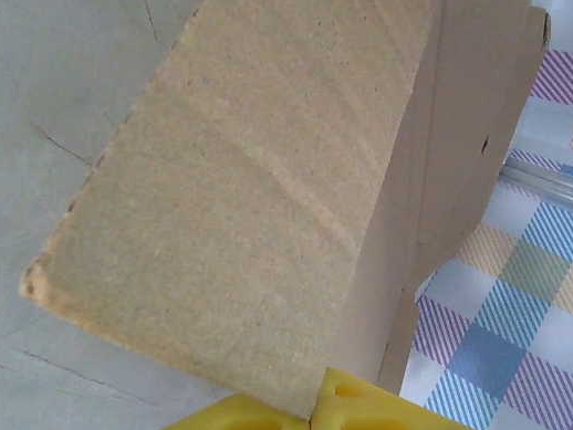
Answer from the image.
The spot at column 11, row 125 is at a depth of 5.1 inches.
The z-distance from the camera to the spot at column 87, row 158 is 6.0 inches.
The distance of the spot at column 405, row 376 from the spot at column 11, row 125 is about 25.9 inches.
In this photo, of the spot at column 105, row 77 and the spot at column 405, row 376, the more distant one is the spot at column 405, row 376.
Measured from the camera, the spot at column 177, row 7 is 6.1 inches away.
Comparing the spot at column 122, row 1 with the spot at column 292, row 238, the nearer to the camera is the spot at column 292, row 238.
